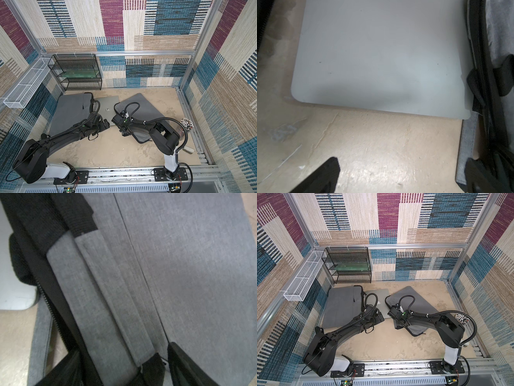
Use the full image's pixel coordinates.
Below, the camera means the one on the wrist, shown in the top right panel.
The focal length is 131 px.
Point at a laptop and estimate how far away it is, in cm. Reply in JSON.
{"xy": [379, 48], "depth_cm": 13.3}
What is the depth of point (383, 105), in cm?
13.5
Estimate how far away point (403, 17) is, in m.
0.14
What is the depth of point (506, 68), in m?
0.16
